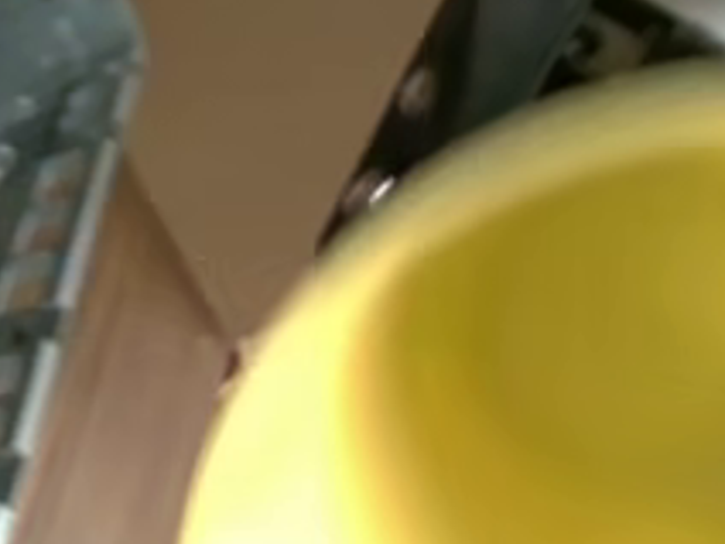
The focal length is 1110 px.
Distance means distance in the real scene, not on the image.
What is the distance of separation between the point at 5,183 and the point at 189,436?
31.5 centimetres

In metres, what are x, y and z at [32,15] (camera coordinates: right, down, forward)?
(-0.189, -0.146, 0.635)

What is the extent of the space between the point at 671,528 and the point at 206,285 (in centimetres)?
79.5

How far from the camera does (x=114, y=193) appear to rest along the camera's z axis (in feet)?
2.765

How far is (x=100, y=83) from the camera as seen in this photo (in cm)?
64.5

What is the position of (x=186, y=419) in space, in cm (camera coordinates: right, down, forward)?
(-13.4, 11.2, 83.1)

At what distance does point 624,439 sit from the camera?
0.152 m

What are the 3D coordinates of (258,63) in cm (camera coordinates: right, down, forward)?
(-7.5, -14.8, 80.0)

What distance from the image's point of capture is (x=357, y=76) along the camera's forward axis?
0.806m

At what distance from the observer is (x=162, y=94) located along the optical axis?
2.678ft

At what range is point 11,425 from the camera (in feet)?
1.331

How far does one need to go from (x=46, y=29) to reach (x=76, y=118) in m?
0.065

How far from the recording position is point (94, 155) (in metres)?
0.582

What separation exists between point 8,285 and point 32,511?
0.148 metres

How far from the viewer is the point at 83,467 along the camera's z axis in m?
0.652

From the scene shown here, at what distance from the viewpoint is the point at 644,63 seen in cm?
18.6
